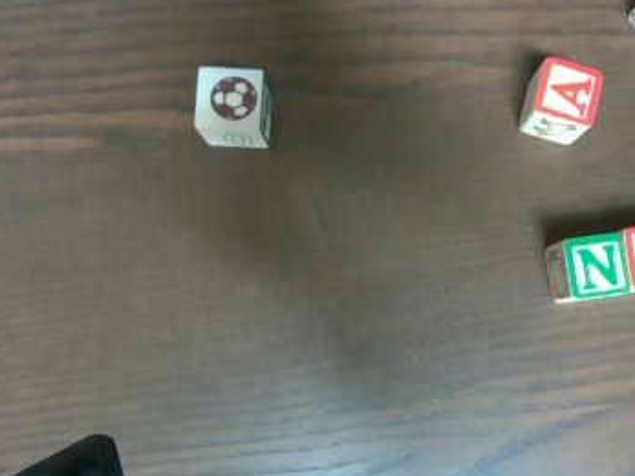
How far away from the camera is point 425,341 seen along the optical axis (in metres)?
0.30

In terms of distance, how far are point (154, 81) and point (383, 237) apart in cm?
14.4

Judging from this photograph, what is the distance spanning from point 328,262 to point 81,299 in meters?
0.12

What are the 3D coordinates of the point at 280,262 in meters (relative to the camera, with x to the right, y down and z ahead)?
(-0.017, 0.013, 0.308)

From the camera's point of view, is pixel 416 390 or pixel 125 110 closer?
pixel 416 390

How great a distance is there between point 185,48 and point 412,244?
15.8cm

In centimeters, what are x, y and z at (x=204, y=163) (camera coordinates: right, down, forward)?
(-5.7, -3.8, 31.8)

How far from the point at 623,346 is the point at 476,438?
9.1 cm

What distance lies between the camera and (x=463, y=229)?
0.30m

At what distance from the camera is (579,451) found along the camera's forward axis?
0.928 ft

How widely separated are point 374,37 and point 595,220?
0.508 feet

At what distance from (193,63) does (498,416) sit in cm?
24.2

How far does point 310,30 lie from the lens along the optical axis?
32.6cm

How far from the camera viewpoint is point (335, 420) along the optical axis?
294 millimetres

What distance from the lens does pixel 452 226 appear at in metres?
0.30

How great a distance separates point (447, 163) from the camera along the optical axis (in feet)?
1.02

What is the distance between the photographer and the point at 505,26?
32.0 cm

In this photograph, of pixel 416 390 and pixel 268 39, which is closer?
pixel 416 390

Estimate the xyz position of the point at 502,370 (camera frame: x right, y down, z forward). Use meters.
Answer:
(0.095, 0.068, 0.292)

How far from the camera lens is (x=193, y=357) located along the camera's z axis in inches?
11.95
